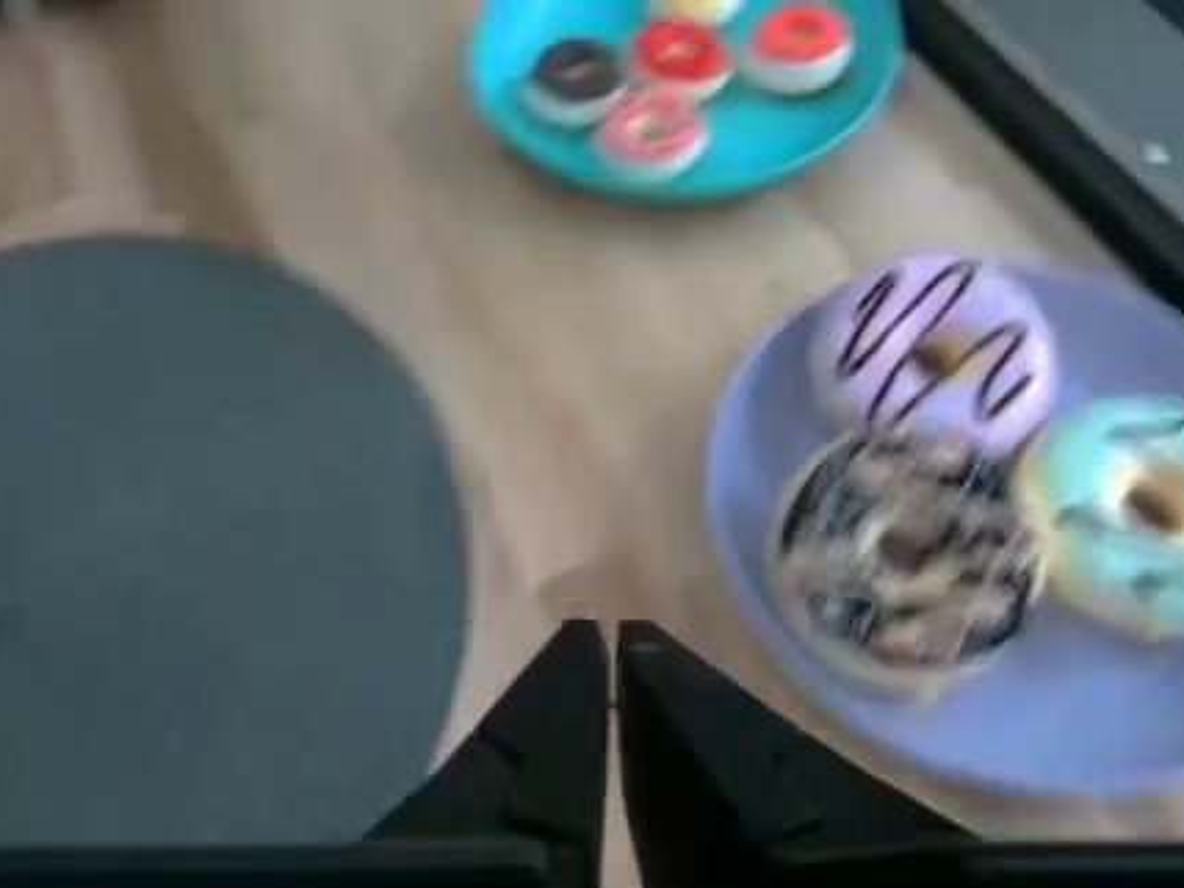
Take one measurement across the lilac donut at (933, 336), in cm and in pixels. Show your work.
Actual size ≈ 8.3 cm
Opposite edges: (820, 321), (1056, 370)
Size in pixels = √((1056 - 820)² + (370 - 321)²) = 241 px
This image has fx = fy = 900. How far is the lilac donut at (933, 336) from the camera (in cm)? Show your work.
Depth = focal length · actual size / size in pixels = 900 · 8.3 / 241 = 31.0 cm
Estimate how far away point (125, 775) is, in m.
0.309
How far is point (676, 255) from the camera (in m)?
0.398
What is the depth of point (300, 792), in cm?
30.1
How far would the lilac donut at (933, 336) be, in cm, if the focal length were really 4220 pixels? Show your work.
Depth = focal length · actual size / size in pixels = 4220 · 8.3 / 241 = 145.3 cm
